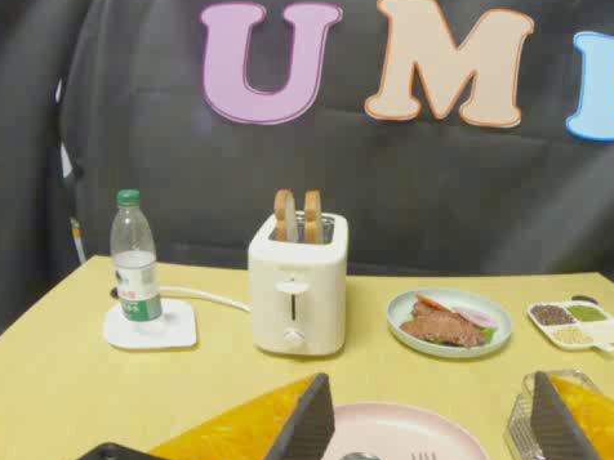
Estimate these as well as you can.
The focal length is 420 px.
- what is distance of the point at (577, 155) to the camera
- 816 millimeters.
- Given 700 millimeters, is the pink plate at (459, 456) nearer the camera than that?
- Yes.
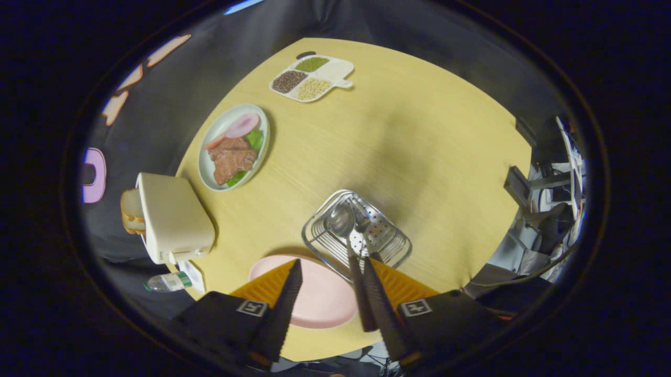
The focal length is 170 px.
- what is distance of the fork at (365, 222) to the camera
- 247 millimeters.
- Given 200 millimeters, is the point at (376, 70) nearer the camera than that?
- No.
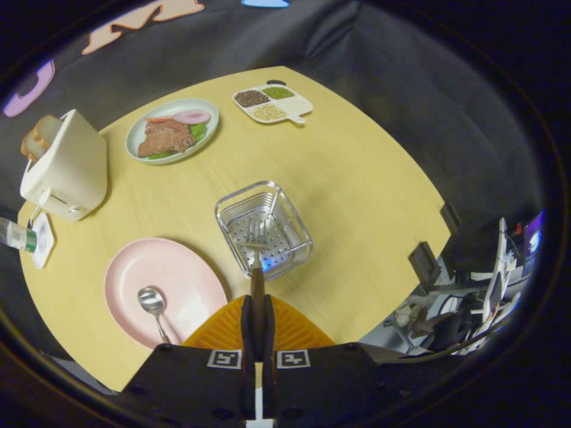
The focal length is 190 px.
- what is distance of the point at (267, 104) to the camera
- 379 millimeters.
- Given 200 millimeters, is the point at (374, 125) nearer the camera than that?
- No.
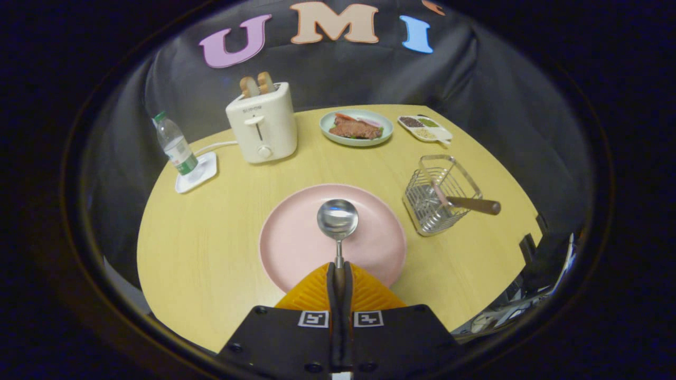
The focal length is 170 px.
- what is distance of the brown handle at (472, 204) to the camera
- 137 millimeters.
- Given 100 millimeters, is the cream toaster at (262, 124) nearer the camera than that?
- No.
